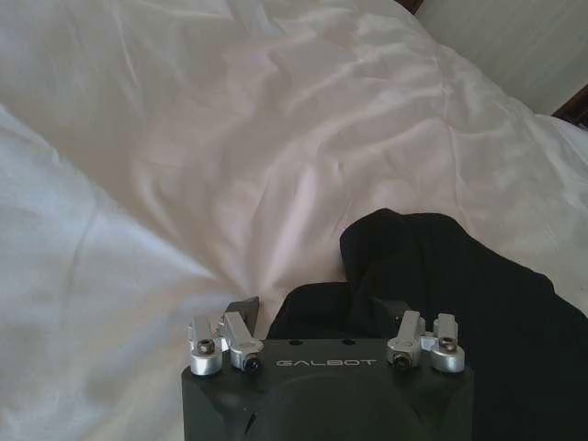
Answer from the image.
> How far away does pixel column 559, row 208 sit from the point where this was shot, in centimeters? Reply in plain English.
Looks like 62.6 centimeters.
> How far away does pixel column 128, row 16 sit from the point where this was shot, in centimeters? Reply in plain English.
Looks like 26.9 centimeters.
> How far away does pixel column 211, row 239 sit from the point where this was shot, in centimeters? Reply in plain English.
Looks like 21.6 centimeters.
> How far away does pixel column 180, row 262 sit from the point where this was shot, in centimeters? Reply in plain English.
Looks like 19.8 centimeters.
